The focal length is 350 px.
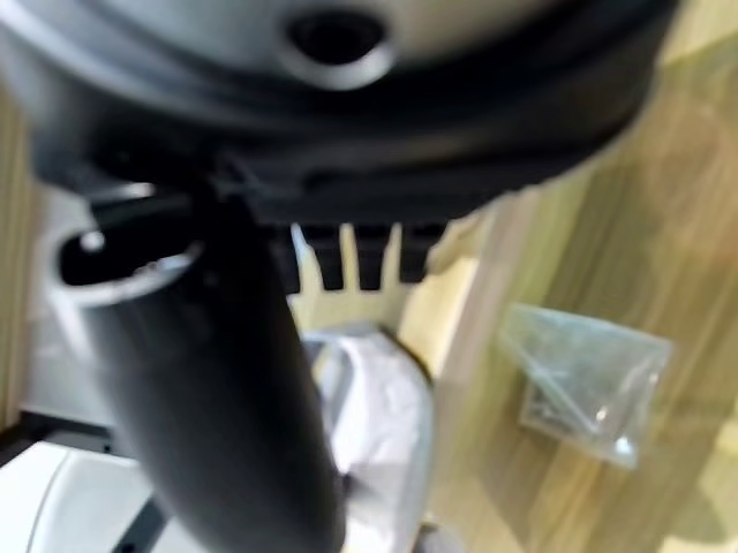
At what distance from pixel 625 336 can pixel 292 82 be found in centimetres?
26.6

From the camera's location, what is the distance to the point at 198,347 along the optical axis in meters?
0.062

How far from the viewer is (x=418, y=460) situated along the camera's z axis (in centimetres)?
16.5

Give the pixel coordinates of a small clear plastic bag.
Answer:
(582, 373)

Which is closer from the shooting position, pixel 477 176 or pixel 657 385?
pixel 477 176

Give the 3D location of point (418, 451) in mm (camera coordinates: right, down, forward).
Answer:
(24, 78, 167)

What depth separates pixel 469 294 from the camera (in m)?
0.150

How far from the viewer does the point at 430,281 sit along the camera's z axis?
16.8 centimetres

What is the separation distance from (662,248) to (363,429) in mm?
214

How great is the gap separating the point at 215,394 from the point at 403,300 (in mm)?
133

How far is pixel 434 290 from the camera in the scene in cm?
16.7

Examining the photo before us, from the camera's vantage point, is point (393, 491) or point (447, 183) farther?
point (393, 491)

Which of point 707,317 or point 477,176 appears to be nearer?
point 477,176

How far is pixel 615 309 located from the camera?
0.792ft

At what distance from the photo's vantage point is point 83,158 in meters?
0.056

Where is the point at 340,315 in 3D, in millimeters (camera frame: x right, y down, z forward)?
(-18, 17, 223)

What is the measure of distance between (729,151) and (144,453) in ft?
0.964

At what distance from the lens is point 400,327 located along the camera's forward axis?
19.1 centimetres
